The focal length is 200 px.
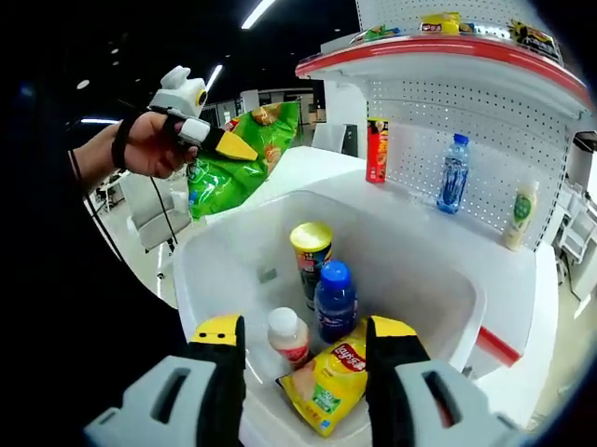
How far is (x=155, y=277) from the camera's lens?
1519mm

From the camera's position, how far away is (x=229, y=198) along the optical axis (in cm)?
21.5

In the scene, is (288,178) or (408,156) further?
(288,178)

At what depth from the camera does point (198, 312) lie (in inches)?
7.89

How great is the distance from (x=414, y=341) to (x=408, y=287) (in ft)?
0.747

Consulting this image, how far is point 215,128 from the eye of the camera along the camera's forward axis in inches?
7.39

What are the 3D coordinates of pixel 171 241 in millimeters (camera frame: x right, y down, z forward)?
(-1185, 157, 1416)

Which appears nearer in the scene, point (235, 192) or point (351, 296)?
point (235, 192)

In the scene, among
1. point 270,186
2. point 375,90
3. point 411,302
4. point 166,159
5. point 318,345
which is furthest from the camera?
point 270,186

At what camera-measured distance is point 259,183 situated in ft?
0.766

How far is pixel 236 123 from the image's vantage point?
0.207 metres

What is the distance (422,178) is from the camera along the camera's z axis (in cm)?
53.7

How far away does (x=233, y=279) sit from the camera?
0.397 metres

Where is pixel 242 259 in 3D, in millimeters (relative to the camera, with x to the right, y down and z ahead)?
(-138, 76, 397)

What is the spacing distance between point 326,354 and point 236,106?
7265 mm

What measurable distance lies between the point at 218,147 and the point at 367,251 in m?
0.276

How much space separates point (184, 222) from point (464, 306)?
1.723m

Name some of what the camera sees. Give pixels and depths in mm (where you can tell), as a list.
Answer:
- red chip tube (377, 149): 539 mm
- yellow-lidded can (312, 257): 311 mm
- blue-capped bottle (335, 300): 261 mm
- green label (518, 213)
- water bottle (454, 174)
- white basket (448, 293): 205 mm
